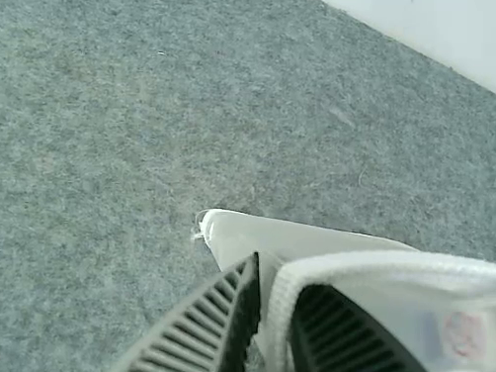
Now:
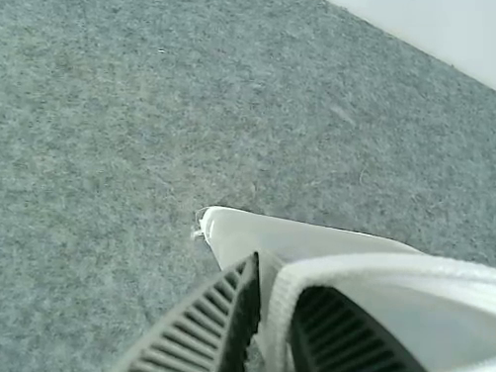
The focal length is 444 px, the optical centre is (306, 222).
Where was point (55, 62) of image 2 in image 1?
[55, 65]
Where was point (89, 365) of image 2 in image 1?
[88, 366]
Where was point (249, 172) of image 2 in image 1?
[248, 174]
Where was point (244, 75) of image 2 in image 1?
[243, 77]
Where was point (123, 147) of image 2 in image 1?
[122, 149]
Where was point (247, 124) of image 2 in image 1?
[246, 125]
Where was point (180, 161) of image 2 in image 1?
[179, 163]
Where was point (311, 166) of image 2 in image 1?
[310, 168]
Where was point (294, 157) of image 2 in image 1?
[294, 159]
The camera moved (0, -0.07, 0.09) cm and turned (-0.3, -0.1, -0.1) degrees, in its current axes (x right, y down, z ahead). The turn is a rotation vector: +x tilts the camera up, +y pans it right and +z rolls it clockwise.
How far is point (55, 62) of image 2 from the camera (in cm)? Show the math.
In image 1: (55, 65)
Lens distortion: small
With the camera's turn undone = (55, 65) rotated by (0.3, 0.1, 0.1) degrees = (56, 62)
Disparity in x = 56 - 55 = 1 px, too small to triangulate
Depth: about 33.4 cm
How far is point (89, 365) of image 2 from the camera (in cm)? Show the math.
In image 1: (88, 366)
Lens distortion: small
With the camera's turn undone = (88, 366) rotated by (0.3, 0.1, 0.1) degrees = (89, 363)
Disparity in y = 363 - 365 = -2 px, too small to triangulate
Depth: about 26.2 cm
